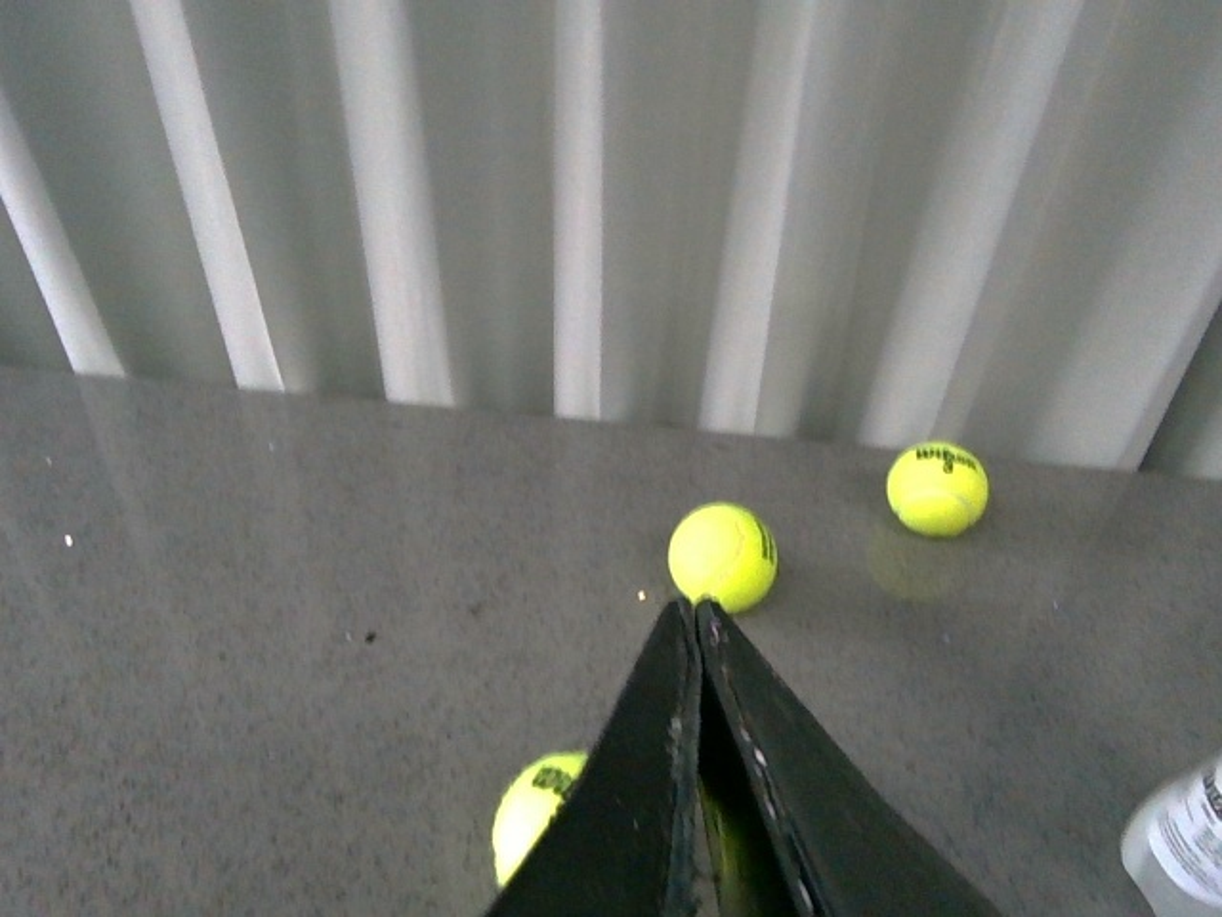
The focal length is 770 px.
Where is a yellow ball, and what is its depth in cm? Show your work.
Position in the image: (936, 482)
Endpoints: (937, 442), (937, 535)
Size in pixels = 535 - 442 = 93 px
Actual size ~ 6.8 cm
Distance = focal length * actual size / size in pixels = 770 * 6.8 / 93 = 56.3 cm
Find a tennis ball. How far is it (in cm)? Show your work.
Position in the image: (722, 553)
Endpoints: (671, 540), (777, 571)
Size in pixels = sqrt((777 - 671)**2 + (571 - 540)**2) = 110 px
Actual size ~ 6.8 cm
Distance = focal length * actual size / size in pixels = 770 * 6.8 / 110 = 47.6 cm
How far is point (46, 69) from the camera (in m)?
0.573
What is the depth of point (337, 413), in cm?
67.4
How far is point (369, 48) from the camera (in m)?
0.526
